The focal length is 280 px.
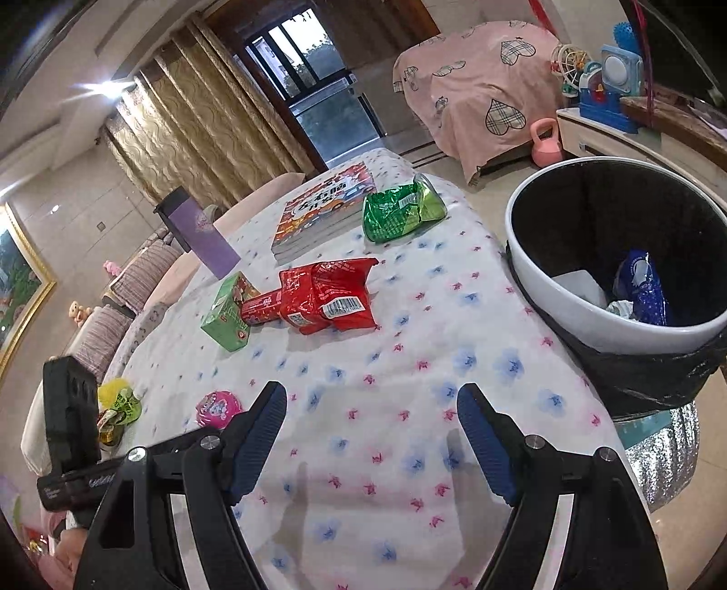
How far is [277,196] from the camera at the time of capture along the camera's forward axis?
1.66m

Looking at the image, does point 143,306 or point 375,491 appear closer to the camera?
point 375,491

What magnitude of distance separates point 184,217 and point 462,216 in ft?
1.48

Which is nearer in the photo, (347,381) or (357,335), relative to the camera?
(347,381)

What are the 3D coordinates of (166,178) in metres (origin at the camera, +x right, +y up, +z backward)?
(-1.953, 1.283, -1.942)

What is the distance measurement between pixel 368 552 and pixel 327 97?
3.98 metres

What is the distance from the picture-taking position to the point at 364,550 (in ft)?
0.34

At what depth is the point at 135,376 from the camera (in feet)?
1.44

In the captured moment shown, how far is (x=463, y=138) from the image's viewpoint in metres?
1.07

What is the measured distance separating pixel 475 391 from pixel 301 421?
13.2cm

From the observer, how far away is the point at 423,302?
0.673 feet

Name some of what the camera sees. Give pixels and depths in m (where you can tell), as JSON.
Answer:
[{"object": "blue packet", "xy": [642, 290]}, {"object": "bin", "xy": [567, 312], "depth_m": 0.120}]

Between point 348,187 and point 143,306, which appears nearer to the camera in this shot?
point 348,187

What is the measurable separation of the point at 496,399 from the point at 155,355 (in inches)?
22.97

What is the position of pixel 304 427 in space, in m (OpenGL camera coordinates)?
(-0.045, -0.081, -0.179)

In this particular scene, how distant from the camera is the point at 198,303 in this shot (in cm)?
46.7

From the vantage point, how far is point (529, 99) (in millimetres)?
860

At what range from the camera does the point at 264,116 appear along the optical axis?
167.9 cm
